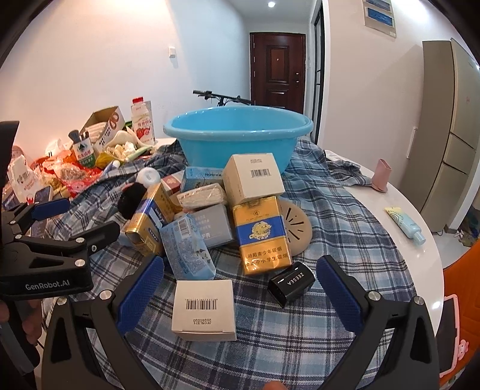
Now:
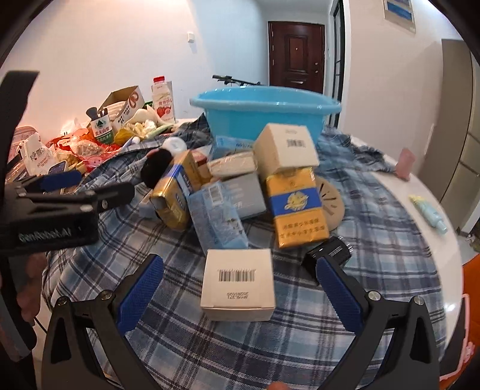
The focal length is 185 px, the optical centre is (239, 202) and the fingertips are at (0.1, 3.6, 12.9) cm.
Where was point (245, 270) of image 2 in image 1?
[208, 299]
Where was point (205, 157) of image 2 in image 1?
[179, 184]
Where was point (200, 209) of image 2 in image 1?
[171, 242]
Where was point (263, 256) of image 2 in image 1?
[225, 286]
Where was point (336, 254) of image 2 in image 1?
[298, 280]
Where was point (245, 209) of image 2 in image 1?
[213, 239]
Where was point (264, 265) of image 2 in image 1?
[226, 295]
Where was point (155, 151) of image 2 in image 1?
[130, 183]
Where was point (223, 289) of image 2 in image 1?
[190, 316]
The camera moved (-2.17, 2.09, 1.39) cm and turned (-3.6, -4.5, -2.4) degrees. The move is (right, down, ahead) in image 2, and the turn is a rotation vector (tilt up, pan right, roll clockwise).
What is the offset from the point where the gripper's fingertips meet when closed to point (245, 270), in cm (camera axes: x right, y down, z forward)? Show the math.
In image 1: (208, 299)
Lens distortion: too large to triangulate
Depth by eye ≈ 12.7 cm
Right of the camera ≈ 0.4 cm
Down from the camera ≈ 4.9 cm
From the fingertips = (right, down, depth) - fingertips = (0.4, 4.9, 12.7) - (0.1, 3.6, 12.9) = (0.3, 1.3, -0.2) cm
Between the fingers? maybe
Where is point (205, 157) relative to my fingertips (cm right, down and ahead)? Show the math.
In image 1: (179, 184)
Lens distortion: small
Without the rotation = (179, 184) rotated by (3.6, 4.5, 2.4) degrees = (195, 171)
Parallax in y = 171 - 157 = 14 px
Pixels from centre = 171 - 202 = -31 px
Depth = (focal length * move down - pixels from centre * move ahead) / parallax = (185 * 2.09 - (-31) * 1.39) / 14 = (386.65 - (-43.09)) / 14 = 429.74 / 14 = 30.7 cm
Right of the camera ≈ -6.0 cm
Down from the camera ≈ -7.7 cm
From the fingertips = (right, down, depth) - fingertips = (-6.0, -7.7, 30.7) - (0.1, 3.6, 12.9) = (-6.1, -11.3, 17.8) cm
Between the fingers? no
